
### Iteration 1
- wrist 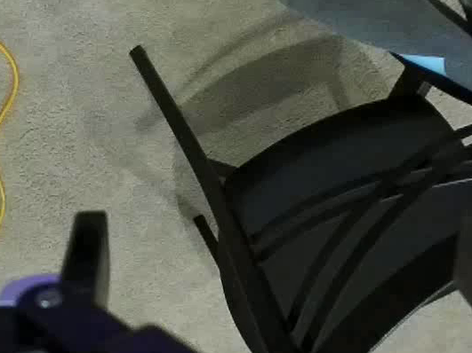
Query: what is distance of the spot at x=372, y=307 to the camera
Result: approx. 0.60 m
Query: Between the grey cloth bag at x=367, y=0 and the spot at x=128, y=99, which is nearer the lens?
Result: the grey cloth bag at x=367, y=0
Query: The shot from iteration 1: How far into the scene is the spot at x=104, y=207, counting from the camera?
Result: approx. 1.44 m

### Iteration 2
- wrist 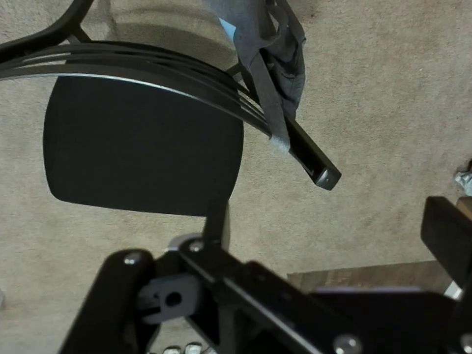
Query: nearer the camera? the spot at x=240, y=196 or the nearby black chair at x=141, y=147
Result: the nearby black chair at x=141, y=147
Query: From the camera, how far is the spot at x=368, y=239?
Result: approx. 2.07 m
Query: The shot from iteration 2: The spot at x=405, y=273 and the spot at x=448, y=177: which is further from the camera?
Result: the spot at x=405, y=273

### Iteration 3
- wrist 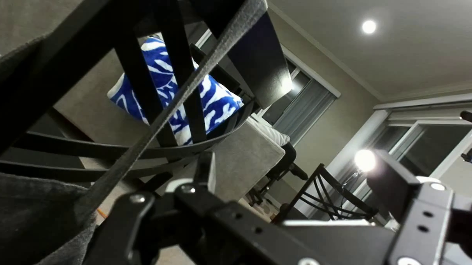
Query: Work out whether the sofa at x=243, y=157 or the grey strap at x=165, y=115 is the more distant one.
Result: the sofa

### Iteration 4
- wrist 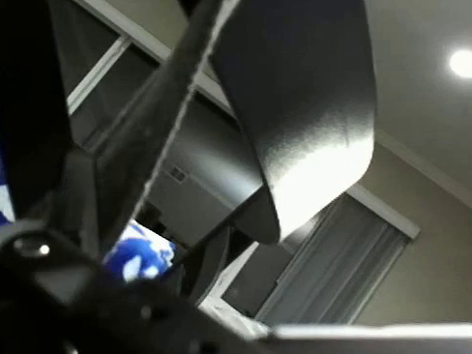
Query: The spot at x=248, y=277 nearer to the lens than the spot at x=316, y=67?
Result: nope
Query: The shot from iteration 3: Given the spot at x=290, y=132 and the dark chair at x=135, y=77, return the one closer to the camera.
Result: the dark chair at x=135, y=77
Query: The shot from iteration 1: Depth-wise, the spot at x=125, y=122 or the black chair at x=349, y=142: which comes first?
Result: the black chair at x=349, y=142
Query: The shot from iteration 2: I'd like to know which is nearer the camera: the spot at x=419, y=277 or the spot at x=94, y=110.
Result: the spot at x=94, y=110
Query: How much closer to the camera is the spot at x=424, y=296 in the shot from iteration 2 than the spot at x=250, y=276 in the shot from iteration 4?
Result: 4.51 m
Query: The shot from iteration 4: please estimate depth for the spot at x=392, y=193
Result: approx. 4.74 m
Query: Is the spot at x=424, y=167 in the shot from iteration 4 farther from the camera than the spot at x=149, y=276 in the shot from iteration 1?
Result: yep
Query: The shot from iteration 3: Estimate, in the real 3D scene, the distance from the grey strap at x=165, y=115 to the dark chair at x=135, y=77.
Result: approx. 0.04 m
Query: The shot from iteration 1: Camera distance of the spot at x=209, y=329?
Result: approx. 1.76 m
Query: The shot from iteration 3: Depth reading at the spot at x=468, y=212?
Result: approx. 0.11 m
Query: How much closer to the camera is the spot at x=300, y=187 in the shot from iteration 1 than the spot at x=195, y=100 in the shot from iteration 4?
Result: 3.89 m
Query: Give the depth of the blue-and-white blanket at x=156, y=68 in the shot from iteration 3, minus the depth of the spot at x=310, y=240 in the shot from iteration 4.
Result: -3.19 m
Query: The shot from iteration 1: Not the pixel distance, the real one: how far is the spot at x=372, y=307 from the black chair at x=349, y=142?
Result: approx. 0.46 m
